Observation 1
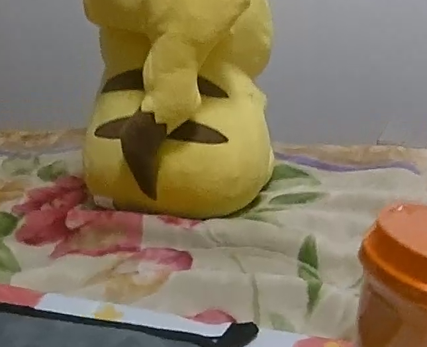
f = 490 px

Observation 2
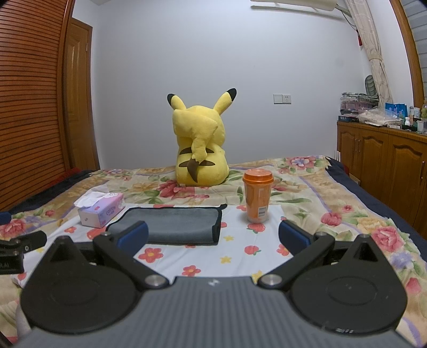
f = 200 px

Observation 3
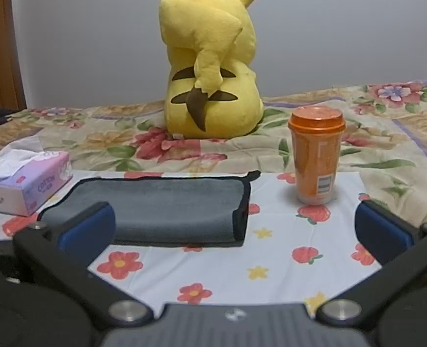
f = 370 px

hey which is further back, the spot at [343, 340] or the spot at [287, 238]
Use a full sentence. Of the spot at [343, 340] and the spot at [287, 238], the one farther from the camera is the spot at [287, 238].
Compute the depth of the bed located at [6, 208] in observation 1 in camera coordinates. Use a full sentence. The estimated depth of the bed located at [6, 208] in observation 1 from the camera is 0.606 m.
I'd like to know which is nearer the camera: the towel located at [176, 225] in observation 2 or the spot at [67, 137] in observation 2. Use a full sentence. From the camera's viewpoint, the closer of the towel located at [176, 225] in observation 2 and the spot at [67, 137] in observation 2 is the towel located at [176, 225] in observation 2.
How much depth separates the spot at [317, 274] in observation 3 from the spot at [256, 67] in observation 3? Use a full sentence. The difference in camera distance, the spot at [256, 67] in observation 3 minus the spot at [317, 274] in observation 3, is 1.406 m.
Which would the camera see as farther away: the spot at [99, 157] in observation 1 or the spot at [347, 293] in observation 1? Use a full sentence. For the spot at [99, 157] in observation 1 versus the spot at [347, 293] in observation 1, the deeper object is the spot at [99, 157] in observation 1.
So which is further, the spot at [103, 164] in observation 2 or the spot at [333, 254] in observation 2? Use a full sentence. Comparing how far the spot at [103, 164] in observation 2 and the spot at [333, 254] in observation 2 are from the camera, the farther is the spot at [103, 164] in observation 2.
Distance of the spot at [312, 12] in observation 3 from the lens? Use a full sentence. The distance from the camera to the spot at [312, 12] in observation 3 comes out to 1.634 m.
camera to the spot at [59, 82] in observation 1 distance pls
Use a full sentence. The spot at [59, 82] in observation 1 is at a depth of 1.638 m.
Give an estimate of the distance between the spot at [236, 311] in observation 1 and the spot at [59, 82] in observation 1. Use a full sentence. Measured point to point, the spot at [236, 311] in observation 1 and the spot at [59, 82] in observation 1 are 1.411 m apart.
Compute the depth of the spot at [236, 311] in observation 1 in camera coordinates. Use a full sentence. The spot at [236, 311] in observation 1 is at a depth of 0.414 m.
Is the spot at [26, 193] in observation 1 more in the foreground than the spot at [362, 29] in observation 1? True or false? true
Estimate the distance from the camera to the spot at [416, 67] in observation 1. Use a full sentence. The spot at [416, 67] in observation 1 lies at roughly 1.476 m from the camera.
